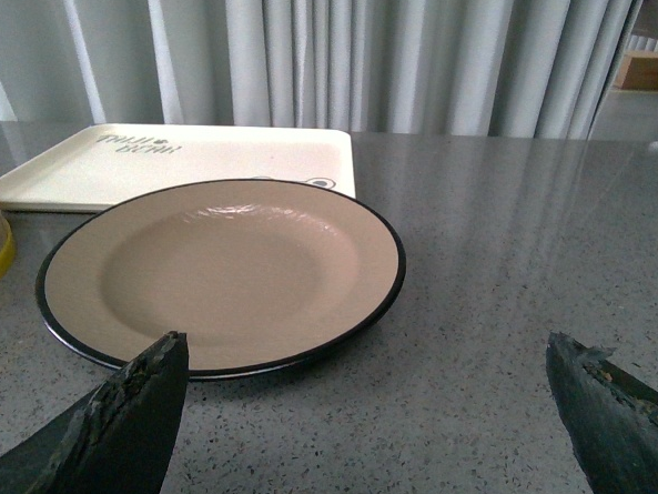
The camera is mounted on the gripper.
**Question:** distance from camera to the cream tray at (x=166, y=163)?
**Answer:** 0.560 metres.

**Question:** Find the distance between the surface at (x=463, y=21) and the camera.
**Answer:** 0.653 metres.

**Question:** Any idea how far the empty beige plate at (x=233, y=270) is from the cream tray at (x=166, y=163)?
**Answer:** 0.300 metres.

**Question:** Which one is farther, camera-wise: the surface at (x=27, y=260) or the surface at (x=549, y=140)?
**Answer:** The surface at (x=549, y=140).

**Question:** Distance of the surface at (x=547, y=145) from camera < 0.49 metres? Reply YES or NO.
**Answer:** NO.

